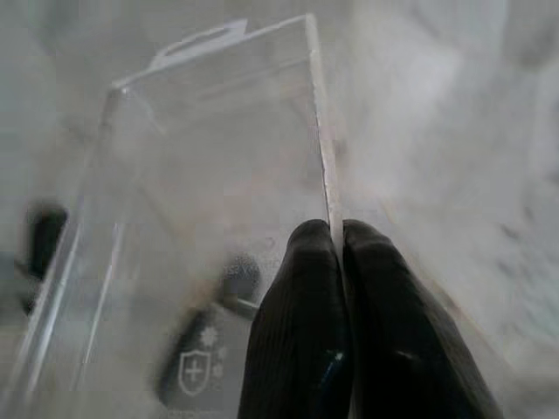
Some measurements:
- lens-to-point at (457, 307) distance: 27.0in
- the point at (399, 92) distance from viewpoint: 26.2in
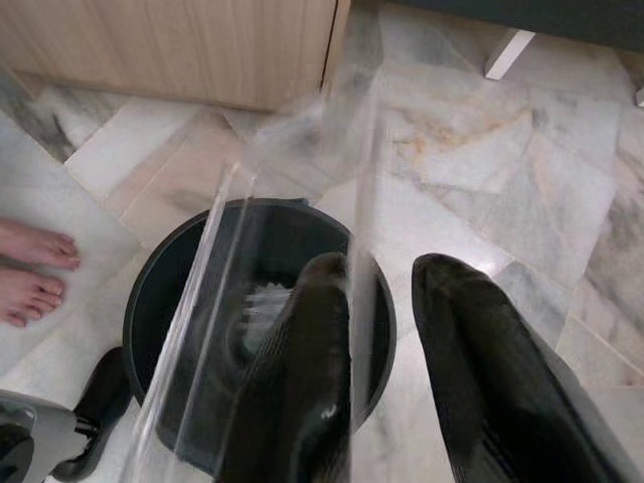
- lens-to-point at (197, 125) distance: 32.6in
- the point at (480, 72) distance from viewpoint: 37.3in
